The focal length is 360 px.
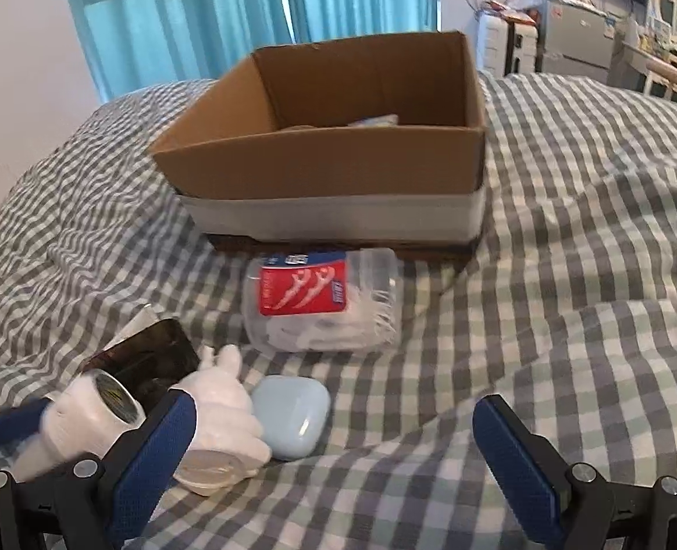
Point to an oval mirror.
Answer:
(676, 2)

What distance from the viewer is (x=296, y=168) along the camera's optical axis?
0.673ft

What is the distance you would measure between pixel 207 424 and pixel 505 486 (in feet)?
0.394

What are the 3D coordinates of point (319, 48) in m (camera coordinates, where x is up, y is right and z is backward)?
(0.226, -0.019, -0.307)

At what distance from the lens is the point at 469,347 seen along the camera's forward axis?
0.627ft

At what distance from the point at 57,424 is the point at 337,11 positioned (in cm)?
245.2

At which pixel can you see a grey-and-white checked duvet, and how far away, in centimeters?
(569,282), 18.1 centimeters

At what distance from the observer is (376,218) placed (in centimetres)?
22.6

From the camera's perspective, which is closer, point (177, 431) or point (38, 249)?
point (177, 431)

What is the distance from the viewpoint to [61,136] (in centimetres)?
64.2

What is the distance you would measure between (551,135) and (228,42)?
1584 millimetres

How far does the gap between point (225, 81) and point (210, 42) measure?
1316 mm

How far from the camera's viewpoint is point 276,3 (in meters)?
1.705

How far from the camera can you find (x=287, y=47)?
0.310 metres

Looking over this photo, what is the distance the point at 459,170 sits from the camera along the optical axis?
0.183 metres

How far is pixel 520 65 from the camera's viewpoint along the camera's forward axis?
1.419 meters

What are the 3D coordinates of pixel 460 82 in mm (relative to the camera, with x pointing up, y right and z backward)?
(188, 118, -300)

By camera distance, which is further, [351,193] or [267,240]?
[267,240]

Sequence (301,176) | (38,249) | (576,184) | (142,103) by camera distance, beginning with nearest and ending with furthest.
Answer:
(301,176) < (576,184) < (38,249) < (142,103)
